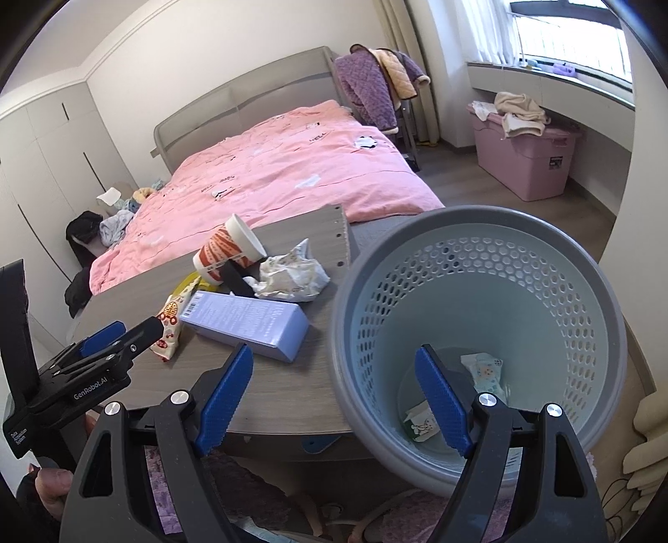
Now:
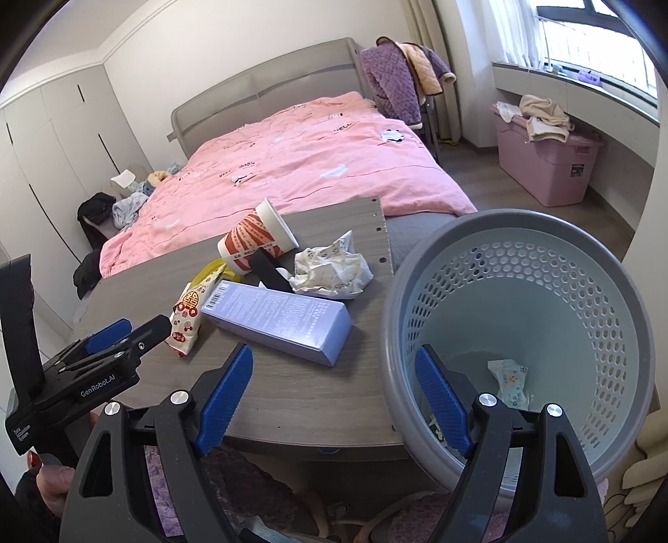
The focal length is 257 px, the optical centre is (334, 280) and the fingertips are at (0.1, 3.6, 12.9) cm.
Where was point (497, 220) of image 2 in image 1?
[450, 217]
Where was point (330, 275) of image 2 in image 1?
[286, 280]
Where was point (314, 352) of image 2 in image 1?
[272, 349]
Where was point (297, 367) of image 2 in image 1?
[261, 364]
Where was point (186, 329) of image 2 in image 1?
[168, 336]
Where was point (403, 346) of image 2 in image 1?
[353, 342]
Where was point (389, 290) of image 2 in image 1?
[338, 291]
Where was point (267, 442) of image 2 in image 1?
[237, 433]
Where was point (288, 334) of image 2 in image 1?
[250, 334]
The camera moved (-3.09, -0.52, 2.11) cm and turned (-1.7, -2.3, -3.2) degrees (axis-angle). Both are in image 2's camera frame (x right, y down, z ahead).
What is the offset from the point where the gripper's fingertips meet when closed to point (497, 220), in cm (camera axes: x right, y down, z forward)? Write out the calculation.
Match in image 1: (450, 217)
Lens distortion: too large to triangulate
Estimated depth ≈ 21.5 cm
Right of the camera ≈ 16.4 cm
Down from the camera ≈ -6.0 cm
From the fingertips = (right, down, depth) − fingertips = (16.4, -6.0, 21.5) − (0.1, 3.6, 12.9) = (16.3, -9.6, 8.6) cm
Between the fingers? no
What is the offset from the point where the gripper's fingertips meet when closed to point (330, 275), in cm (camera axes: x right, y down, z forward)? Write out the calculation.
Match in image 1: (286, 280)
Lens distortion: small
Corrected for the turn = (286, 280) rotated by (1.7, 2.3, 3.2) degrees = (297, 270)
Disparity in x = 297 − 330 = -33 px
Pixels from centre = 297 − 334 = -37 px
Depth = (focal length × move right − pixels from centre × move ahead) ÷ disparity = (257 × (-3.09) − (-37) × 2.11) ÷ (-33) = (-794.13 − (-78.07)) ÷ (-33) = -716.06 ÷ (-33) = 21.7 cm
Right of the camera = (x − centre x) × depth ÷ focal length = (330 − 334) × 21.7 ÷ 257 = -0.3 cm
Down from the camera = (y − centre y) × depth ÷ focal length = (275 − 280) × 21.7 ÷ 257 = -0.4 cm
From the fingertips = (right, down, depth) − fingertips = (-0.3, -0.4, 21.7) − (0.1, 3.6, 12.9) = (-0.4, -4.0, 8.8) cm
Between the fingers? no
